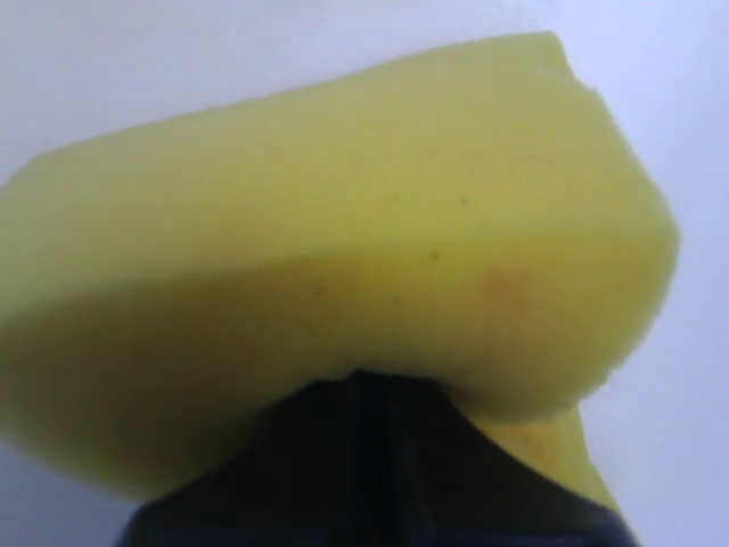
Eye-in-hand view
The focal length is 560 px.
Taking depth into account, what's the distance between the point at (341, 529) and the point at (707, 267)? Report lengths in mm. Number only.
104
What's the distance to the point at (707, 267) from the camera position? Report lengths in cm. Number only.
12.4
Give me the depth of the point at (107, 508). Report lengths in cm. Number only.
13.7
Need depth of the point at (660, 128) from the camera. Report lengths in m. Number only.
0.117
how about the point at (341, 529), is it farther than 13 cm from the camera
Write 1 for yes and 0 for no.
0
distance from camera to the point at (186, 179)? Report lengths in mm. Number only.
109
